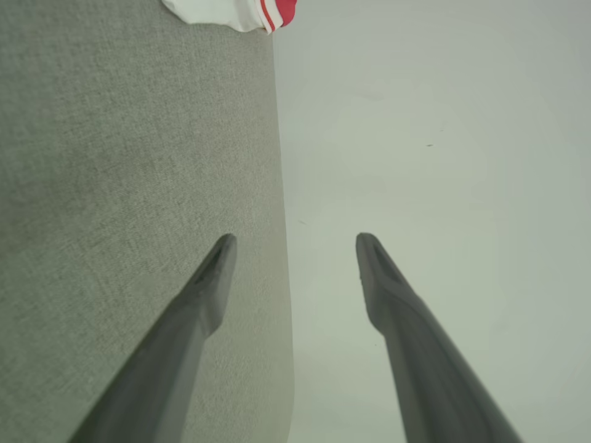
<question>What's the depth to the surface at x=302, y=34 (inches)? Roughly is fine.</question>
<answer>Somewhere near 19 in.</answer>
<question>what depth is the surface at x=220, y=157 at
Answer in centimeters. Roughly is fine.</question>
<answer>It's about 22 cm away.</answer>
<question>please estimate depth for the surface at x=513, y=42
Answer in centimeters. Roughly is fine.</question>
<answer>Somewhere near 43 cm.</answer>
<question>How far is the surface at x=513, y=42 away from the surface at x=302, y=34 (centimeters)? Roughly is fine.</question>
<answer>About 31 cm, straight-line.</answer>
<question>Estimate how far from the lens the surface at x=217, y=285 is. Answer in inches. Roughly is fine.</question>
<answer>3 in.</answer>
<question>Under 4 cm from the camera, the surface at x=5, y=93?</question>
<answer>No</answer>
